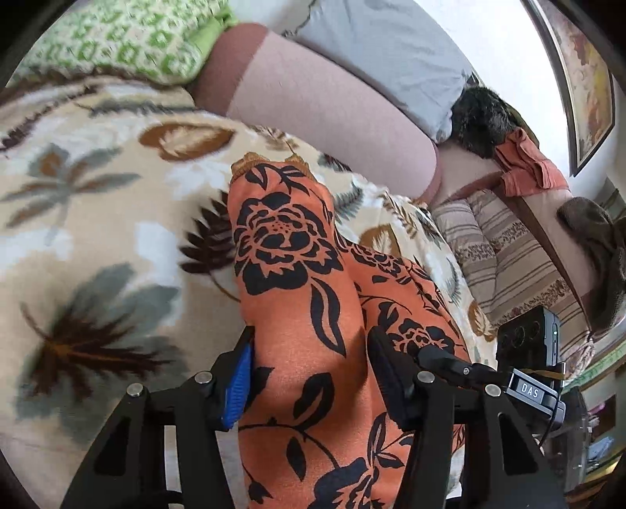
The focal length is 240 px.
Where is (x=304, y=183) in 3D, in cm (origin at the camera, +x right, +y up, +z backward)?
(-0.5, 6.1, -16.3)

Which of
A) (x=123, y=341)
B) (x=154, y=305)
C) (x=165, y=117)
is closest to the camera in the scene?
(x=123, y=341)

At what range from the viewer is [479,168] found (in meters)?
0.70

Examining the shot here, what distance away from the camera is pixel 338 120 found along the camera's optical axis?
1.587 ft

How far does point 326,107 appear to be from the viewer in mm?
457

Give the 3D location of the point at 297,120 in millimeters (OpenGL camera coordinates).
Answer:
(-30, 329, -457)

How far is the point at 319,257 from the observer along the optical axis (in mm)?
131

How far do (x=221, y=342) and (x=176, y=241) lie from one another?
0.343 feet

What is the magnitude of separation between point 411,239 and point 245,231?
455 mm

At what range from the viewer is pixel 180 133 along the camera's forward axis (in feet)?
0.91

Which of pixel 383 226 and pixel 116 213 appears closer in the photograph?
pixel 116 213

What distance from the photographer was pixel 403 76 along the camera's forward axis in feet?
1.63

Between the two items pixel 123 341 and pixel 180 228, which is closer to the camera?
pixel 123 341

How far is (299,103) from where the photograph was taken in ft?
1.42

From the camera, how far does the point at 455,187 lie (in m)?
0.75

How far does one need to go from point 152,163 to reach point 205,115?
7.84 inches

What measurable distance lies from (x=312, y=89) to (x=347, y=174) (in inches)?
8.49
